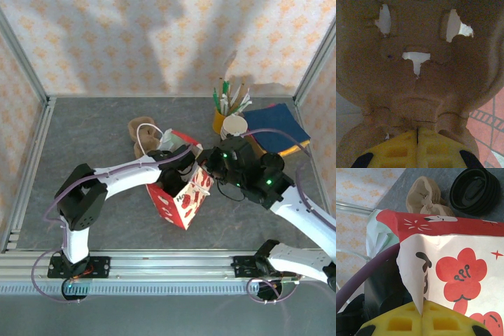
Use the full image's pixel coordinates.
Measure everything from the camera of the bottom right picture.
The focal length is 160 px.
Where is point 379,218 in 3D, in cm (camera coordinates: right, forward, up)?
(-4.5, 17.1, 3.6)

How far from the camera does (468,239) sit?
0.111m

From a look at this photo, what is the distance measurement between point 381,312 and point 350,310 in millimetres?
88

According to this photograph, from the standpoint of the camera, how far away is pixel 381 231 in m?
0.172

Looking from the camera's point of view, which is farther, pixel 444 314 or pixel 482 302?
pixel 482 302

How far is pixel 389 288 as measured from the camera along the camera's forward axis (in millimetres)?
107

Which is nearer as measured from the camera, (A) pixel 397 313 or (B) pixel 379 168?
(A) pixel 397 313

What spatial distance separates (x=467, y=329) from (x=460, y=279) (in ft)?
0.182

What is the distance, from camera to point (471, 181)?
31.9 cm

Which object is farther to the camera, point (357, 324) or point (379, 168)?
point (379, 168)

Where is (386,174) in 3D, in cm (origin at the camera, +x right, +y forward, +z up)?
(-14.5, 66.8, 33.3)

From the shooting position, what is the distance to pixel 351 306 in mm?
175

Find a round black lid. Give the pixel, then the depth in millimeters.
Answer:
(475,190), 309 millimeters

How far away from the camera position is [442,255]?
0.106m

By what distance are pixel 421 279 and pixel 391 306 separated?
0.122 feet

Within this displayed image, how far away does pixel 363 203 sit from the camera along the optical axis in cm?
84.1

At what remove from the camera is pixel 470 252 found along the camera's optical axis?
0.372 ft

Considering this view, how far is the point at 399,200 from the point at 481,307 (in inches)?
23.42
